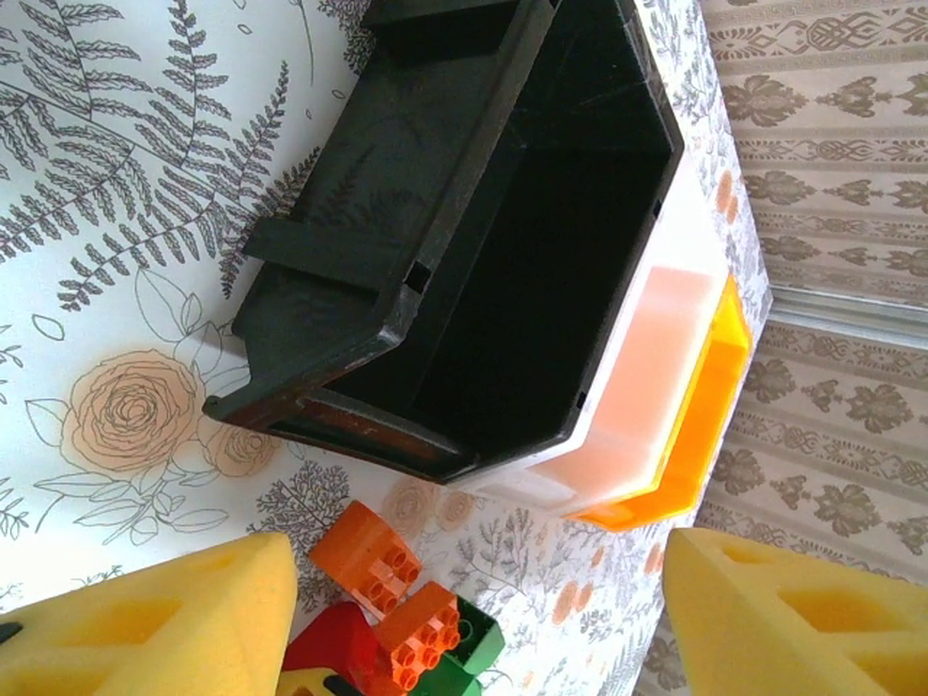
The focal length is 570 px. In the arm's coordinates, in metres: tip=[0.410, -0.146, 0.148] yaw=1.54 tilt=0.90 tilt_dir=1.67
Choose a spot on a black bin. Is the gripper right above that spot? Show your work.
Black bin: pixel (479, 218)
Spot straight below the gripper: (143, 375)
Offset right in the image ≈ 0.158 m
Offset up in the image ≈ 0.030 m
Image right, in the arm's axes = (cos(yaw), sin(yaw)) = (cos(1.54), sin(1.54)) = (0.031, 1.000)
Image up, in the arm's axes = (-sin(yaw), cos(yaw)) = (-1.000, 0.031)
Move = offset right · image right + offset up · image up = 0.158 · (0.031, 1.000) + 0.030 · (-1.000, 0.031) = (-0.025, 0.159) m
Goal = tip + move = (0.410, -0.146) + (-0.025, 0.159) = (0.385, 0.013) m
Length of the move = √((-0.025)² + 0.159²) = 0.161 m
Lined up (within 0.02 m)? 0.161 ≥ 0.02, so no
